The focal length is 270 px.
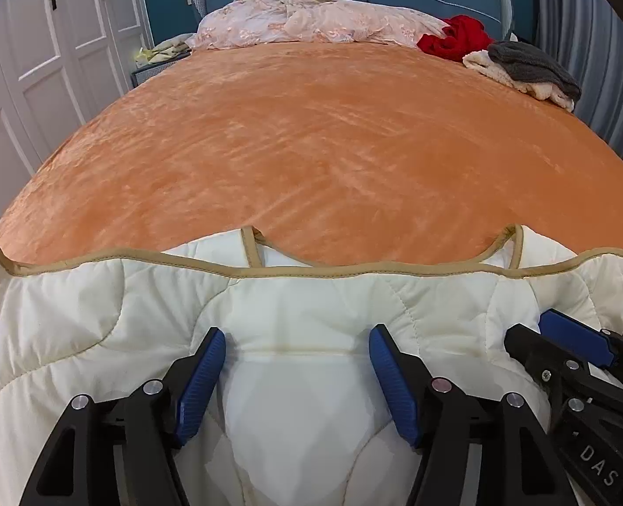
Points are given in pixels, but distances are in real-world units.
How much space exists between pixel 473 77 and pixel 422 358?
2.770ft

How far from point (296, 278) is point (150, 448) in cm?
9.5

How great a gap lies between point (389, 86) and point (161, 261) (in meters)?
0.444

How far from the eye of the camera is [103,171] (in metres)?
0.238

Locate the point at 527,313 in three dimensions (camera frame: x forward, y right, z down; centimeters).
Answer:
(11.2, 12.0, 3.1)

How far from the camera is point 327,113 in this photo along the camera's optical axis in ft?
0.963

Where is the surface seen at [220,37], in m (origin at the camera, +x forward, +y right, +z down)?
(0.837, -0.371, -0.926)

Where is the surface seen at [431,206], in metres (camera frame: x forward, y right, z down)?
(0.187, 0.089, -0.036)

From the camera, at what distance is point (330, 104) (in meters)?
0.316

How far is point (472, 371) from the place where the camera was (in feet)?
0.317

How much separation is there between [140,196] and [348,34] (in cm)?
105.3

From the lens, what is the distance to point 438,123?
0.287 meters

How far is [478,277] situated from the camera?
12.5cm

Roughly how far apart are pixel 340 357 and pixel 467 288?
0.242 ft

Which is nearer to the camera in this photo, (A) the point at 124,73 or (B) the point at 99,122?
(B) the point at 99,122

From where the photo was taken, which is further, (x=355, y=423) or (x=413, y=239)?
(x=413, y=239)

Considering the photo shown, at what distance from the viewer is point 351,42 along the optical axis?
805 mm

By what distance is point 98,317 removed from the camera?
0.317 feet

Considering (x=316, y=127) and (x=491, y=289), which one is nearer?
(x=491, y=289)

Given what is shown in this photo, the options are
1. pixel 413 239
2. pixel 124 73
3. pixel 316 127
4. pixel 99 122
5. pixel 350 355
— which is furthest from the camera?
pixel 124 73

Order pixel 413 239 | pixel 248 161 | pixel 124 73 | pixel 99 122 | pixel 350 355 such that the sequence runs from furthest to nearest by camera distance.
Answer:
pixel 124 73 → pixel 99 122 → pixel 248 161 → pixel 413 239 → pixel 350 355

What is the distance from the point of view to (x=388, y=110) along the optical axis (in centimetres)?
30.5

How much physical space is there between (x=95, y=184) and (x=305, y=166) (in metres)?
0.229
